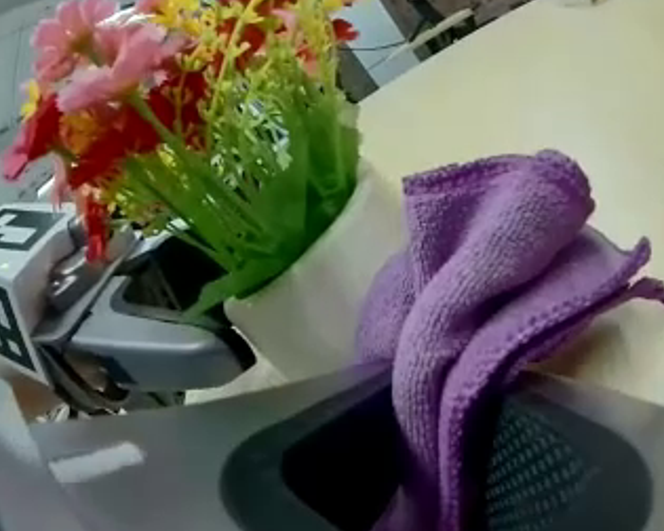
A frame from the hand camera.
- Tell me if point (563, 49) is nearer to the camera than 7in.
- No
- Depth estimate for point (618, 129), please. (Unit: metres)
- 0.133m
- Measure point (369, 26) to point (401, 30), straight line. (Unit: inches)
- 13.1in
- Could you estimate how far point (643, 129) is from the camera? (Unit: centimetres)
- 11.7cm
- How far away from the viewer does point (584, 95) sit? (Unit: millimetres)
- 176mm
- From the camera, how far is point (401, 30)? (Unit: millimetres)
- 2628mm
